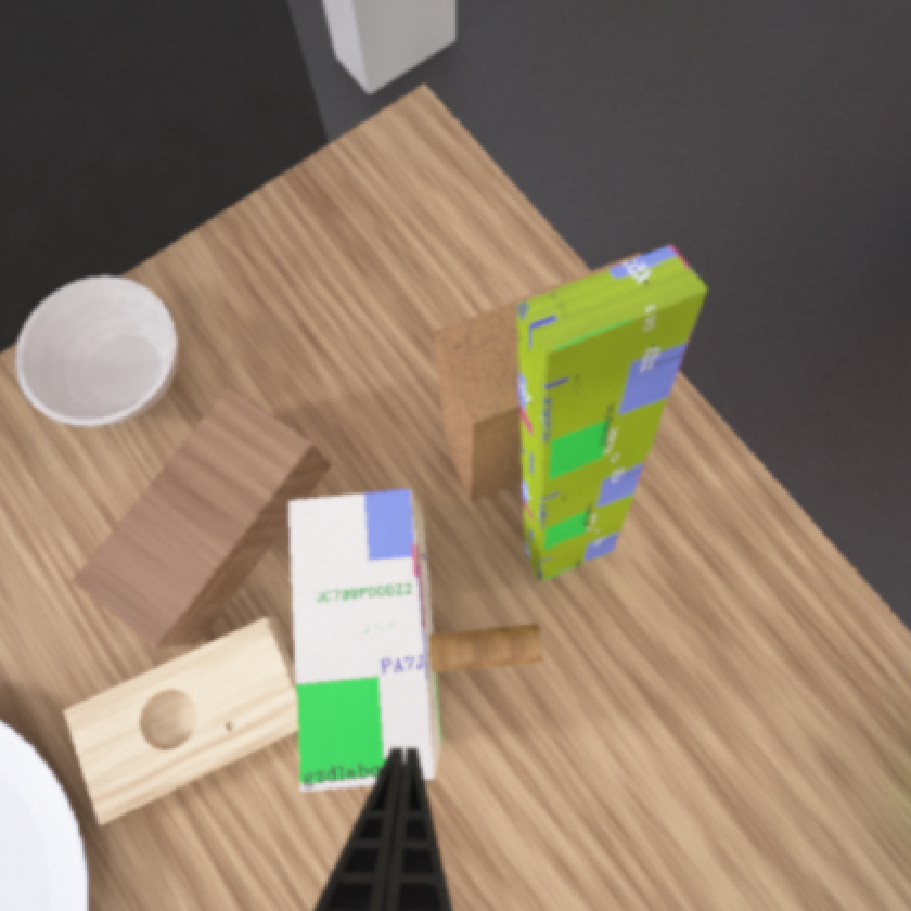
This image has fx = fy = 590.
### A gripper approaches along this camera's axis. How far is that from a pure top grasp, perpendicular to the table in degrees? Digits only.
16

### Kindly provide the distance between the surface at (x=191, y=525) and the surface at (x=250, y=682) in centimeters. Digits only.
8

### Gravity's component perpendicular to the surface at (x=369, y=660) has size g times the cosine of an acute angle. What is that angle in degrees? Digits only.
0

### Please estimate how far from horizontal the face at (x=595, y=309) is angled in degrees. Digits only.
15

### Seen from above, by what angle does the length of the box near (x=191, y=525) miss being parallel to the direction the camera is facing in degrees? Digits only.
39

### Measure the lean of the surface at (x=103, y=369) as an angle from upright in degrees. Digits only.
90

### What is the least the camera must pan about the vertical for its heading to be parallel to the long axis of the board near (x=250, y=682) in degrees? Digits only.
69

